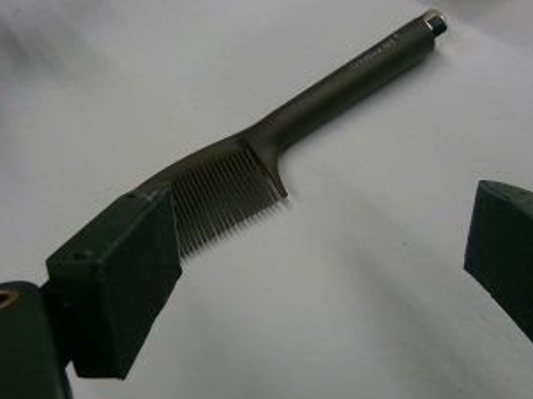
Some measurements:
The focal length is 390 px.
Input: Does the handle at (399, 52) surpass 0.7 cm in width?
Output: Yes
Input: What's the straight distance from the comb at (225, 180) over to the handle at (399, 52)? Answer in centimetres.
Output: About 10.7 cm
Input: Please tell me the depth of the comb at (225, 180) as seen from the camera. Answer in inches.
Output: About 7.5 in
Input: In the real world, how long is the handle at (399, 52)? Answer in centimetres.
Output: About 11.4 cm
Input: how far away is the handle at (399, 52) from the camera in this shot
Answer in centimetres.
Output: About 18.9 cm
